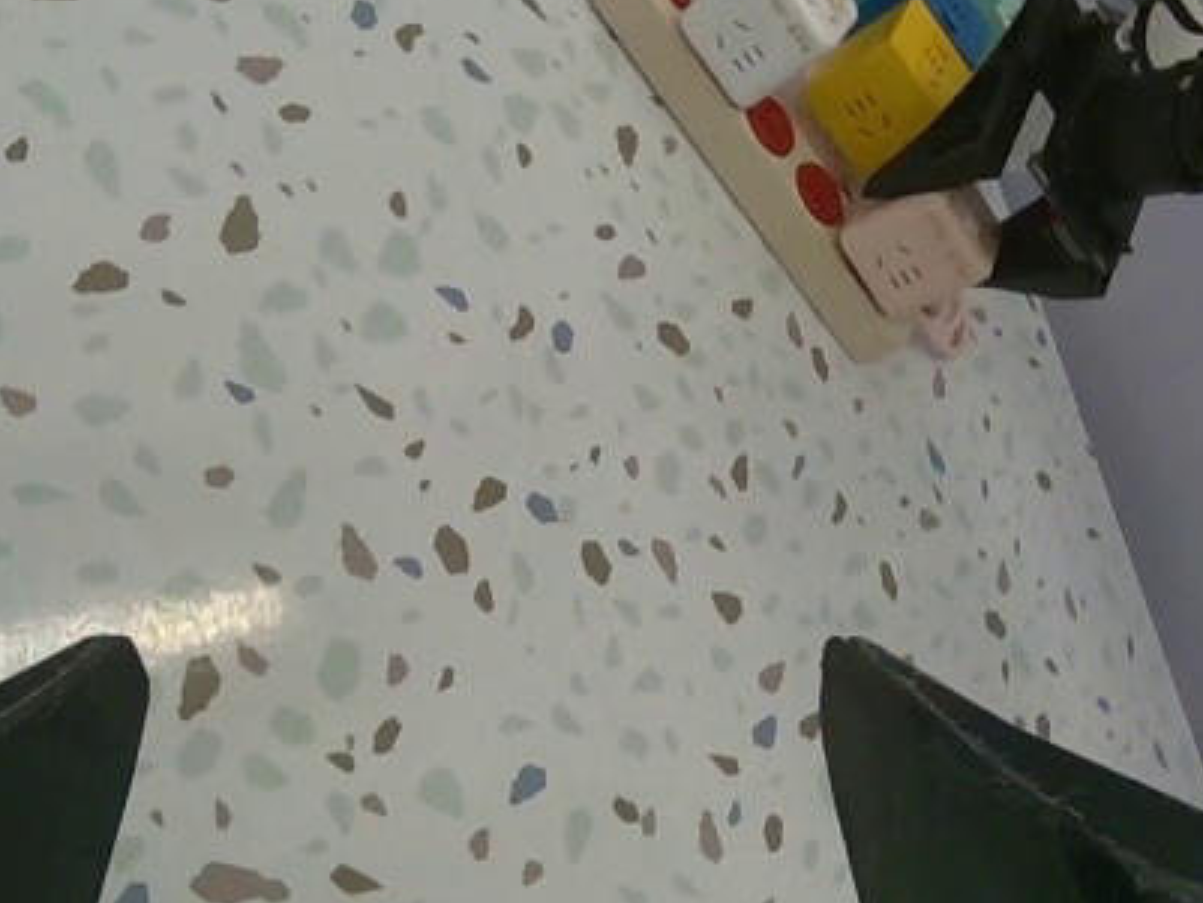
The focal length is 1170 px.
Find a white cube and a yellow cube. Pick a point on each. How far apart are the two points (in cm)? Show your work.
White cube: at (778, 13), depth ~ 55.9 cm
Yellow cube: at (892, 79), depth ~ 60.8 cm
Offset in the image plane ~ 7.1 cm
Depth offset = 60.8 - 55.9 = 4.9 cm
Distance = sqrt(offset in the image plane**2 + depth offset**2) = sqrt(7.1**2 + 4.9**2) = 8.6 cm
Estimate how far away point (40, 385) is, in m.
0.35
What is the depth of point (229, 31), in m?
0.44
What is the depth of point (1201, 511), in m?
0.79
